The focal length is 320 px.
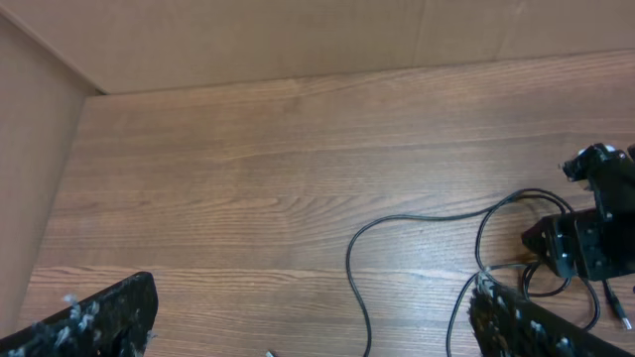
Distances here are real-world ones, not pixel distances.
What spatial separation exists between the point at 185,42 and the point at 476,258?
2.008 feet

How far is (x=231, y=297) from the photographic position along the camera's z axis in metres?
0.53

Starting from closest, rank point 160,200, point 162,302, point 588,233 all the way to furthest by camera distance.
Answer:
point 588,233, point 162,302, point 160,200

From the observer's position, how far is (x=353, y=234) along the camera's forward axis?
529 mm

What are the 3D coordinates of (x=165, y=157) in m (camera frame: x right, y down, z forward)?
(-0.308, -0.044, 0.644)

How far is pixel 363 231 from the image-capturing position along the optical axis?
52.9 cm

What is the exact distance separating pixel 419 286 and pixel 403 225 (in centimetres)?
9.5

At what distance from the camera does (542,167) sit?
1.700 feet

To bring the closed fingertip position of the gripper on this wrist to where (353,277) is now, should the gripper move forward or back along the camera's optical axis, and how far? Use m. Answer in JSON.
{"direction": "forward", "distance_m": 0.411}

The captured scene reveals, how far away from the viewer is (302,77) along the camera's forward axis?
0.66 m

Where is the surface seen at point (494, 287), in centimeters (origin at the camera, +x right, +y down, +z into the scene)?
(4.7, 2.9, 8.6)

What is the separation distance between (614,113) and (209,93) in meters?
0.74

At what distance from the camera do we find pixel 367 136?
1.926 feet

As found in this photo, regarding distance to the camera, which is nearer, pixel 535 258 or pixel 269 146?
pixel 535 258

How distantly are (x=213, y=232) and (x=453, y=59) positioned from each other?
1.781 feet

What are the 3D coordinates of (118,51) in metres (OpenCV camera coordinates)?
(-0.378, -0.242, 0.604)

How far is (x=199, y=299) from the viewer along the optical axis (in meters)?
0.53

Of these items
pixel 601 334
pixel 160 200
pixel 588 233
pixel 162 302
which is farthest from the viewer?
pixel 160 200

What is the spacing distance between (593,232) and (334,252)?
0.33 meters

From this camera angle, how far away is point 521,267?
18.62 inches

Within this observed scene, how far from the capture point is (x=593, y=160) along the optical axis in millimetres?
328

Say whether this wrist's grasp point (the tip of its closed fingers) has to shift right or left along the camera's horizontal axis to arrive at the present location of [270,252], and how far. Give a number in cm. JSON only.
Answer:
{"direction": "left", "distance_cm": 8.0}

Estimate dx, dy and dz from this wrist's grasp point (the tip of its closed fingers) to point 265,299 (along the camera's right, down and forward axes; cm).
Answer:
(-8.4, 16.0, 42.1)

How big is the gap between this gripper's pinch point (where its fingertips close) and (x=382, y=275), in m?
0.43

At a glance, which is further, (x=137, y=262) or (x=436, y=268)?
(x=137, y=262)

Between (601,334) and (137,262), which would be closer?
(601,334)

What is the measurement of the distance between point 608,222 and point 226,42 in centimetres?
59.4
